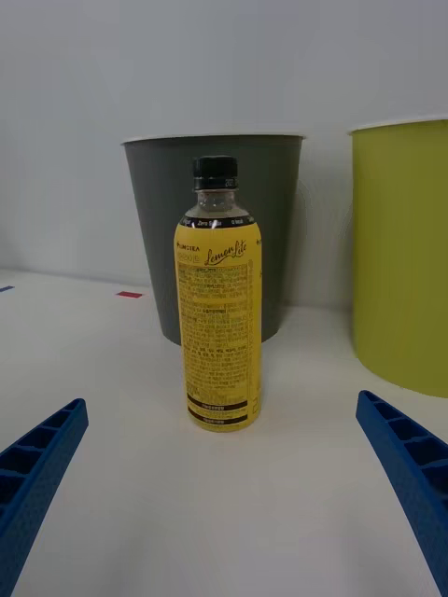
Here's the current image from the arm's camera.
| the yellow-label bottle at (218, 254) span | 20.4 centimetres |
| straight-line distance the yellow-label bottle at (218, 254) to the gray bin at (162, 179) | 15.4 centimetres |
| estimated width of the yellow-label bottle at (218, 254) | 6.0 centimetres |
